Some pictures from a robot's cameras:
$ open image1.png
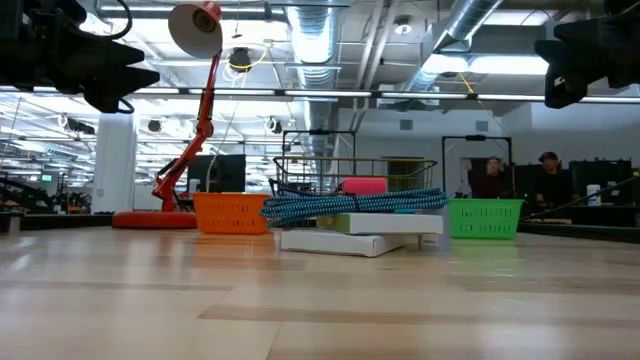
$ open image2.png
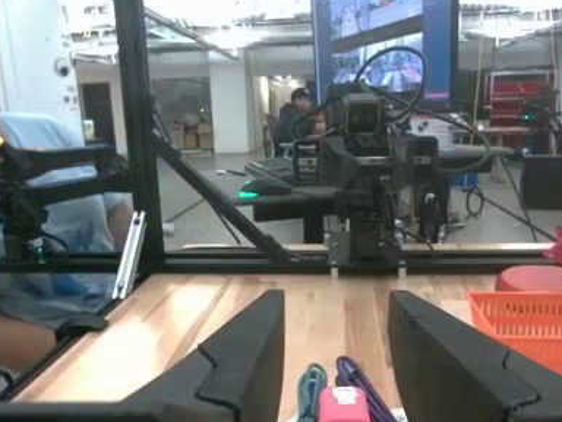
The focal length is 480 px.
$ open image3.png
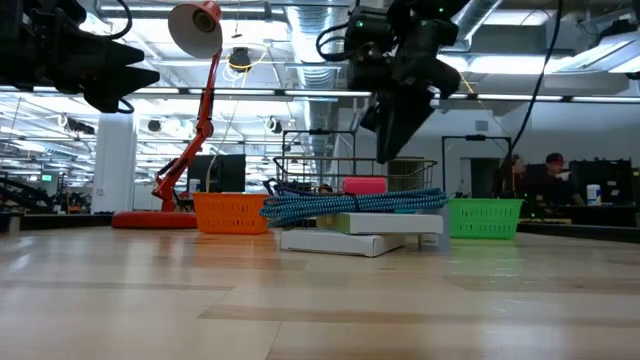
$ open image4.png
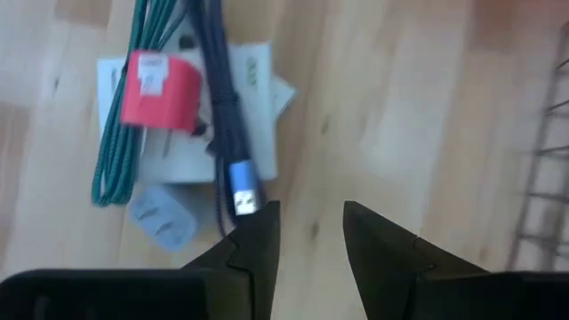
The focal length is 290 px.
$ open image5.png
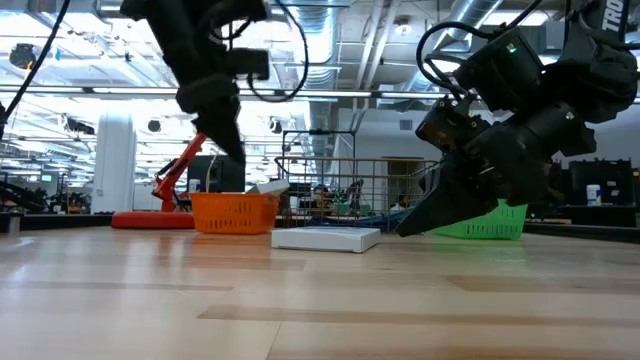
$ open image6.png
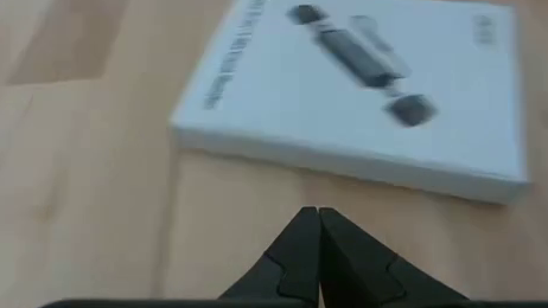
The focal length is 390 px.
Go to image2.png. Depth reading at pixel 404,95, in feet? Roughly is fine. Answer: Around 4 ft.
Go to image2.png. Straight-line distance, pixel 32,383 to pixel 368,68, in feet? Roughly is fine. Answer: Looks like 3 ft.
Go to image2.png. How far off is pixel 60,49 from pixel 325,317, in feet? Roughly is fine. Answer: About 12 ft, straight-line.
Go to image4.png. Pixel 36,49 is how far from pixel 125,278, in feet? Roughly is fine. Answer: That's roughly 1 ft.
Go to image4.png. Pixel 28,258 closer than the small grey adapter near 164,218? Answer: no
